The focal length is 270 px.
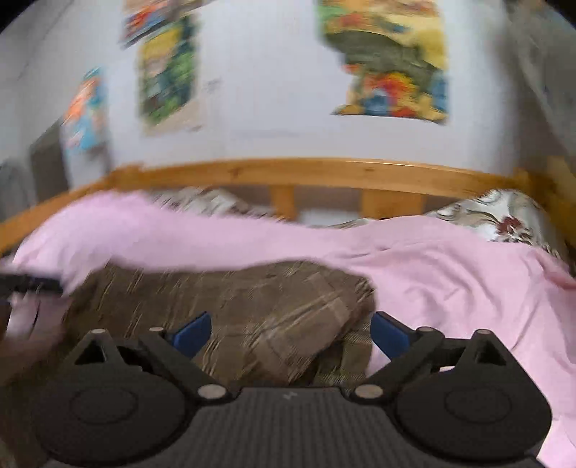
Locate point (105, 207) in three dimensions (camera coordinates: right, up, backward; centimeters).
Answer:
(-42.0, 10.0, -49.2)

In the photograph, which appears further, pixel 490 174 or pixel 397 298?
pixel 490 174

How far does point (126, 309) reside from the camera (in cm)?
35.5

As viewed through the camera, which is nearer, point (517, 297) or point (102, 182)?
point (517, 297)

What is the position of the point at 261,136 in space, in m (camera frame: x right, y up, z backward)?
(-0.070, 0.270, -0.586)

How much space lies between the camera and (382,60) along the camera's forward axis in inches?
16.28

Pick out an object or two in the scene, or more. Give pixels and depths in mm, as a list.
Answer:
- floral pillow (504, 219): 276 mm
- pink bedsheet (449, 273): 277 mm
- wooden bed rail (305, 172): 517 mm

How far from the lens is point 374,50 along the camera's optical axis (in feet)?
1.336

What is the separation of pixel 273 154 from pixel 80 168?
1.019 m

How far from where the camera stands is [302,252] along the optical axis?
448 millimetres

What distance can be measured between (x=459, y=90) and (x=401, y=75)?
12.4 cm

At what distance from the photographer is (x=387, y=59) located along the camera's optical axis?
1.338 ft

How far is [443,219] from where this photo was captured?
36.4 cm

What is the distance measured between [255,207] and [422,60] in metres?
0.493

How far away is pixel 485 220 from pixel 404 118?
276 millimetres

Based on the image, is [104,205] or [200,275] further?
[104,205]

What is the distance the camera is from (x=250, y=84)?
1.758 feet

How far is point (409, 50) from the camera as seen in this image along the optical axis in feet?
1.243
